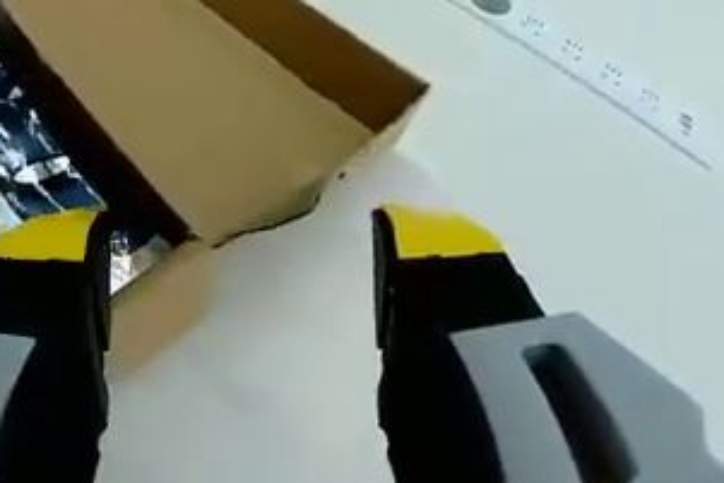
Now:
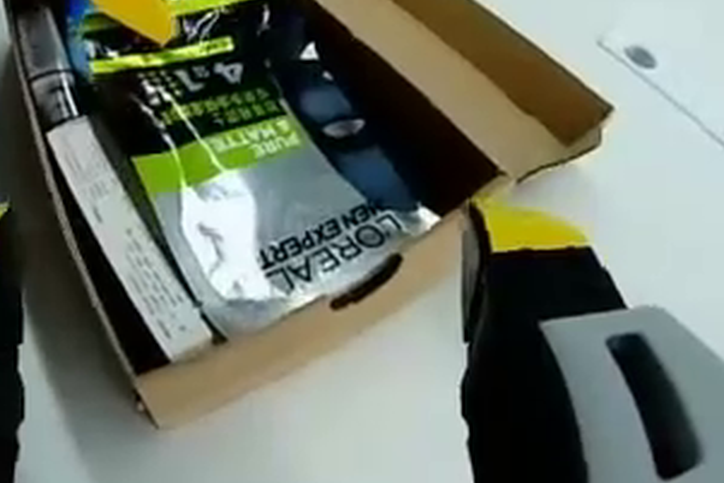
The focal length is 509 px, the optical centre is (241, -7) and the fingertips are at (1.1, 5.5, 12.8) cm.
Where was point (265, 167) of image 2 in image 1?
out of view
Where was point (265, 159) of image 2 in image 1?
out of view
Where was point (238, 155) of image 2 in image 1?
out of view
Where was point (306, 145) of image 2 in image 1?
out of view
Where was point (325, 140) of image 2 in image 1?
[16, 188]
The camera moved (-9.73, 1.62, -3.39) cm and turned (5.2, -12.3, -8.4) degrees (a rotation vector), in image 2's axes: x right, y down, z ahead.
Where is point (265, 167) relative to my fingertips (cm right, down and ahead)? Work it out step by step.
In image 1: out of view, so can't triangulate
Estimated depth ≈ 20.5 cm
Right of the camera ≈ 1.0 cm
Down from the camera ≈ 7.3 cm
From the fingertips = (right, down, depth) - fingertips = (1.0, 7.3, 20.5) - (1.1, 5.5, 12.8) = (-0.1, 1.8, 7.7) cm
Between the fingers? no
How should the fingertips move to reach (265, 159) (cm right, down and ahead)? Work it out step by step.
In image 1: out of view, so can't triangulate
Estimated depth ≈ 20.7 cm
Right of the camera ≈ 1.0 cm
Down from the camera ≈ 7.1 cm
From the fingertips = (right, down, depth) - fingertips = (1.0, 7.1, 20.7) - (1.1, 5.5, 12.8) = (-0.1, 1.6, 7.9) cm
Between the fingers? no
